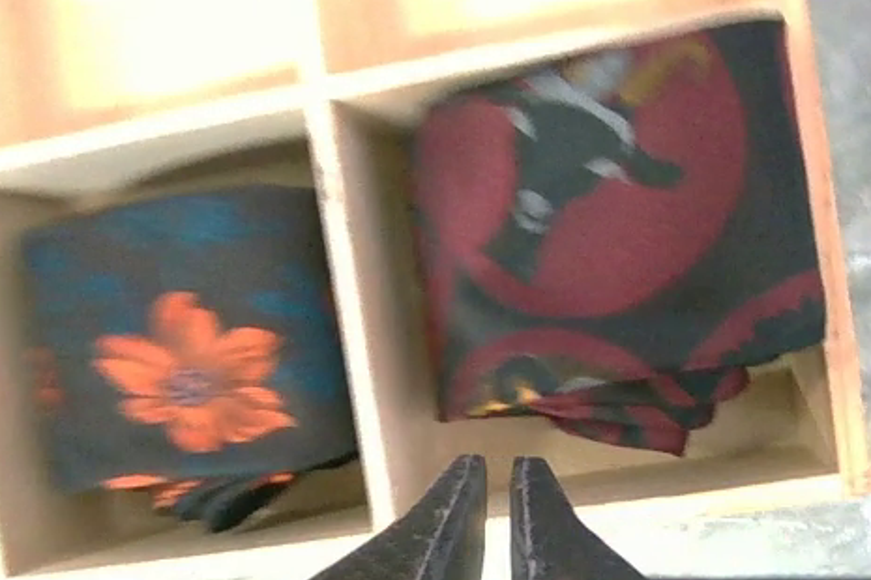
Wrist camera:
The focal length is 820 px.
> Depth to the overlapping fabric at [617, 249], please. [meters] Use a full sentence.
The depth of the overlapping fabric at [617, 249] is 0.176m.
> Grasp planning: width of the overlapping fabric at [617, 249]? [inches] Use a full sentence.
The breadth of the overlapping fabric at [617, 249] is about 3.5in.
